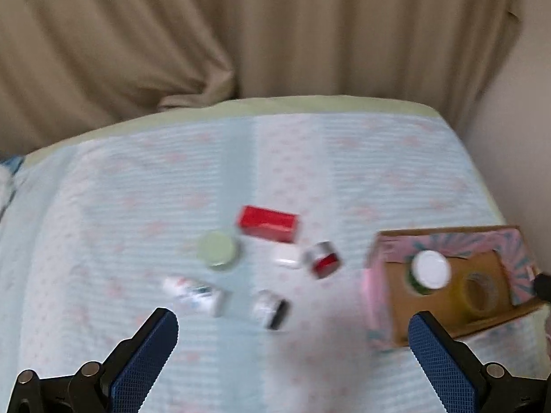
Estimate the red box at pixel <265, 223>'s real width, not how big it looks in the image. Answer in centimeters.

~5.4 cm

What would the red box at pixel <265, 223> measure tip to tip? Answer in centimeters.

~10.4 cm

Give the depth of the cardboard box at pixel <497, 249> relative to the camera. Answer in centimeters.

~45.1 cm

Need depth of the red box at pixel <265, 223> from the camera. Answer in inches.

~18.8 in

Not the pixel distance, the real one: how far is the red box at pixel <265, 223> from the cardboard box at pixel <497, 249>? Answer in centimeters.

~47.6 cm

